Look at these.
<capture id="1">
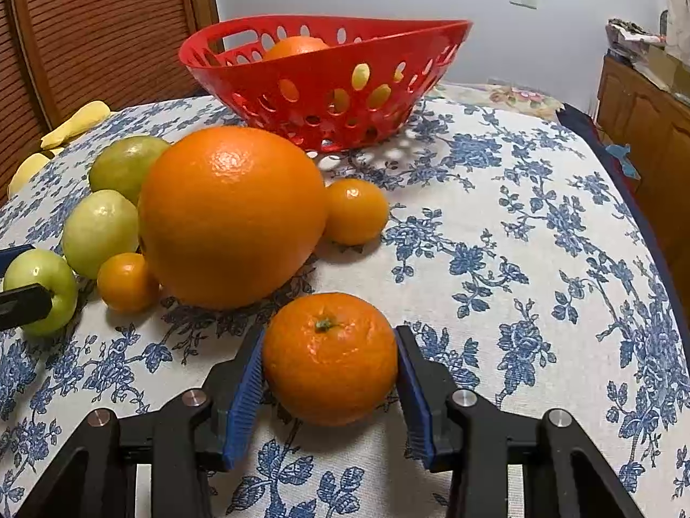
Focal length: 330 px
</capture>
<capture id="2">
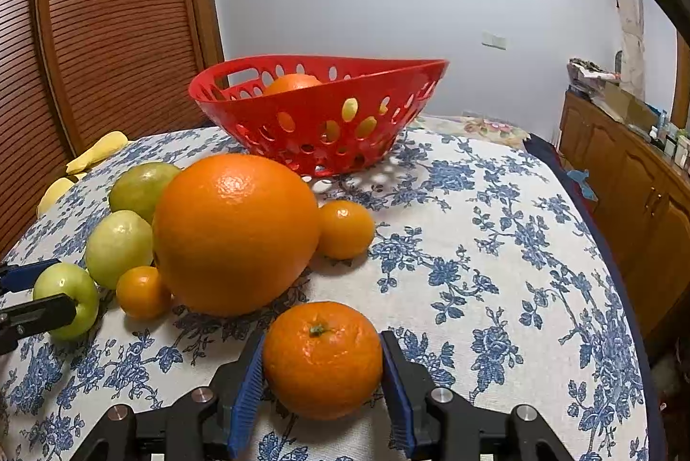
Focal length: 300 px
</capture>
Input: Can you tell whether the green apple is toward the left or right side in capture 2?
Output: left
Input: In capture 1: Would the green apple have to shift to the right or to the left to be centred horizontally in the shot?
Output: right
